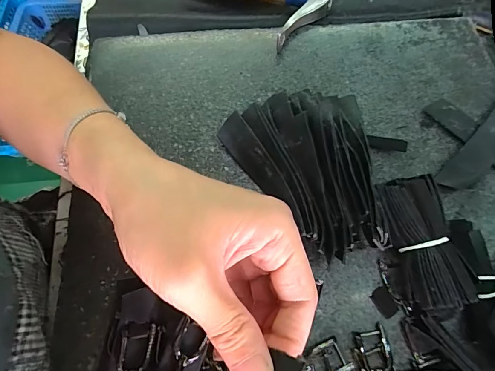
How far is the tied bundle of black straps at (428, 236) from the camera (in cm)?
25.0
